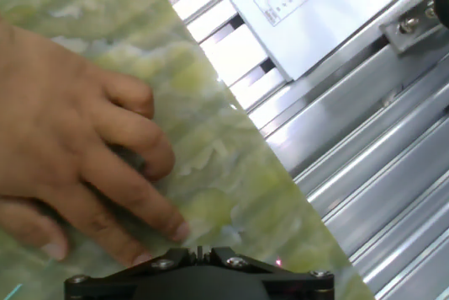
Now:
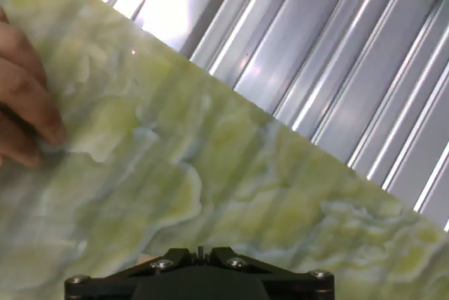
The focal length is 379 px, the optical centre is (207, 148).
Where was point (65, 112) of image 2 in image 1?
[173, 190]
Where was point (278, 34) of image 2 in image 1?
[381, 189]
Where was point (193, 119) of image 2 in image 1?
[280, 237]
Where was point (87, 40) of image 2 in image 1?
[217, 135]
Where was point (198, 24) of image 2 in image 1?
[314, 154]
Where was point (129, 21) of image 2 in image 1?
[258, 132]
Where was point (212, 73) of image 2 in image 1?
[311, 201]
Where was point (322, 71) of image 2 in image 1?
[410, 236]
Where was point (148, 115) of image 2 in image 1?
[241, 219]
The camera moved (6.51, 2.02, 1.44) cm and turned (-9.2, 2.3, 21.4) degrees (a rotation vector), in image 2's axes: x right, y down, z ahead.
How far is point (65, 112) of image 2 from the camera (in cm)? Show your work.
Match in image 1: (173, 190)
Lens distortion: small
With the camera's turn undone = (173, 190) rotated by (9.2, -2.3, -21.4) degrees = (165, 143)
Disparity in x = 165 − 65 = 100 px
Pixels from centre = 165 − 207 = -42 px
Depth = (focal length × move right − pixels from centre × move ahead) / disparity = (379 × 6.51 − (-42) × 1.44) / 100 = (2467.29 − (-60.48)) / 100 = 2527.77 / 100 = 25.3 cm
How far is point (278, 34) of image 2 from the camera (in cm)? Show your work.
Match in image 1: (381, 189)
Lens distortion: small
With the camera's turn undone = (381, 189) rotated by (9.2, -2.3, -21.4) degrees = (356, 66)
Disparity in x = 356 − 278 = 78 px
Pixels from centre = 356 − 207 = 149 px
Depth = (focal length × move right − pixels from centre × move ahead) / disparity = (379 × 6.51 − 149 × 1.44) / 78 = (2467.29 − 214.56) / 78 = 2252.73 / 78 = 28.9 cm
